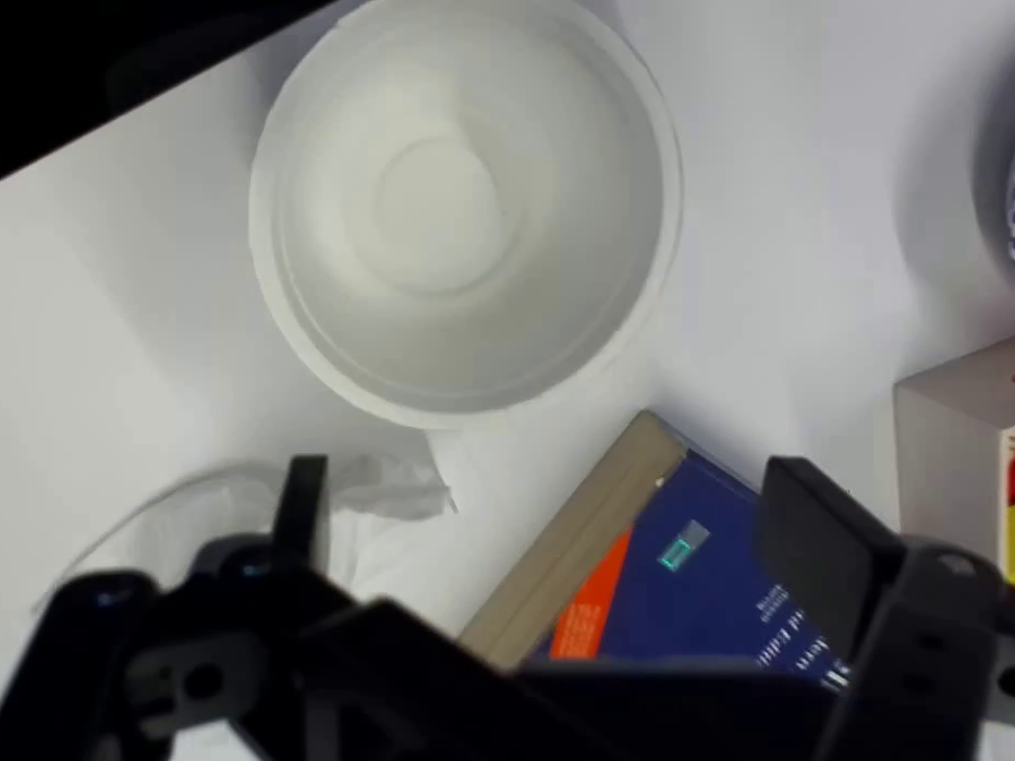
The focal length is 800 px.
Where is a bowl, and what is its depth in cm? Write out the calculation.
Position in the image: (465, 178)
Opposite edges: (251, 214), (679, 214)
Size in pixels = 679 - 251 = 428 px
Real size ≈ 16.2 cm
Distance = focal length × real size / size in pixels = 800 × 16.2 / 428 = 30.3 cm
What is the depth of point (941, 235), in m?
0.40
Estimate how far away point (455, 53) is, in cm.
29.7
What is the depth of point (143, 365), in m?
0.35
